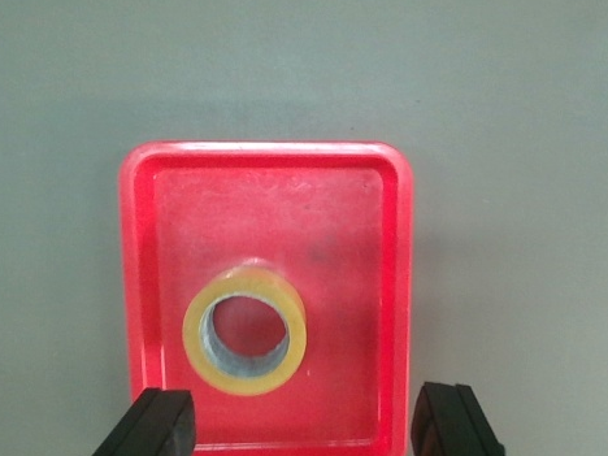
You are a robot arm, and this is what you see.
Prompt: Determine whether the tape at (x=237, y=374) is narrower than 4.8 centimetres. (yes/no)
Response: no

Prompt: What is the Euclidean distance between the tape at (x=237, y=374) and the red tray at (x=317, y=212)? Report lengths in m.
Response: approx. 0.171 metres

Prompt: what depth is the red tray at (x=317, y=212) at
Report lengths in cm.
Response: approx. 48.8 centimetres

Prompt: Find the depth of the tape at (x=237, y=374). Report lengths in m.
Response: approx. 0.468 metres

